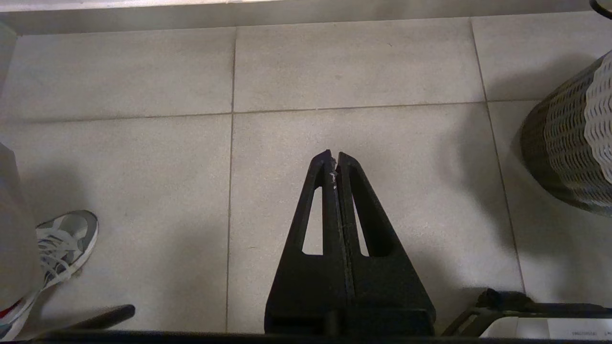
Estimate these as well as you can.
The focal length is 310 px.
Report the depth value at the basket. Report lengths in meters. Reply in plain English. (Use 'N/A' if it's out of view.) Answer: As far as I can tell, the basket is 0.505 meters from the camera.
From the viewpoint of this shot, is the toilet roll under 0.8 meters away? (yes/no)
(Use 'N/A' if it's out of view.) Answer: N/A
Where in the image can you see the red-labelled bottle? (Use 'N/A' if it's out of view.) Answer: N/A
